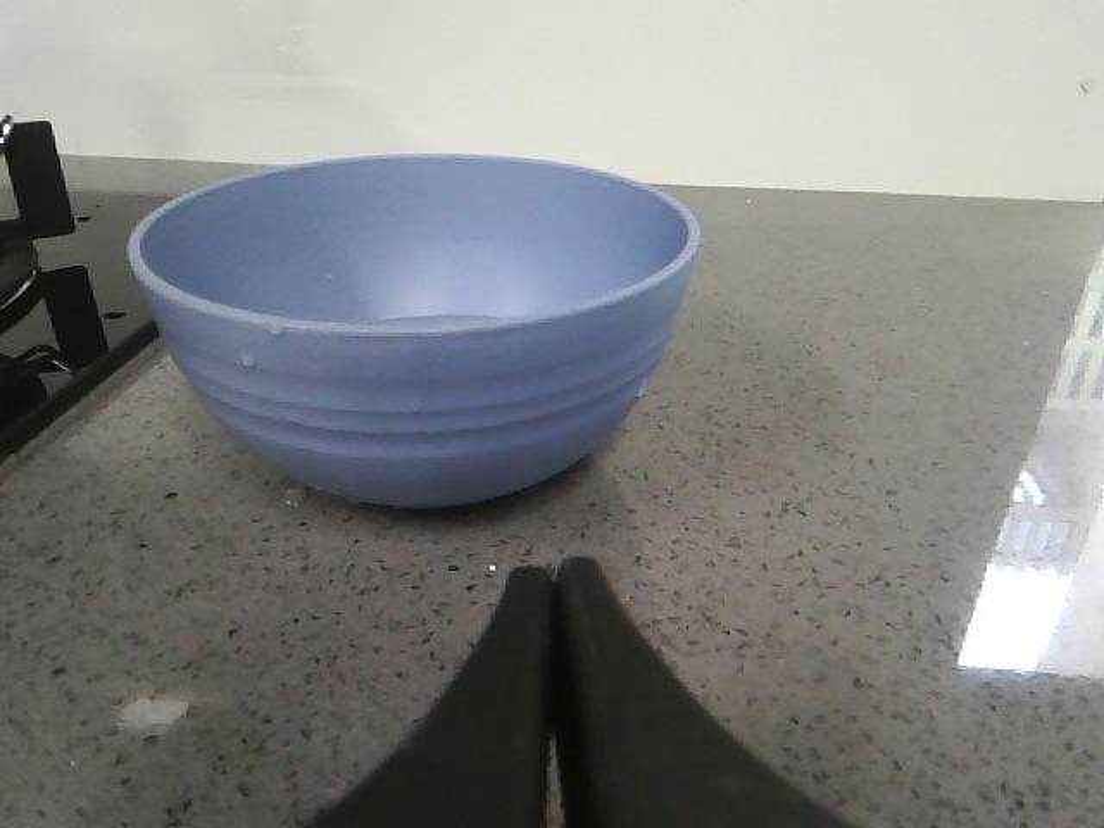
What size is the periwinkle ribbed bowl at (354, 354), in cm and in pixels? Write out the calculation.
Real size ~ 12.2 cm
Edge pixels: (161, 331), (671, 331)
Size in pixels = 671 - 161 = 510 px
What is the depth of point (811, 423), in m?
0.288
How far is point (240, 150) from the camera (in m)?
0.567
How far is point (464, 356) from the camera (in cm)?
17.4
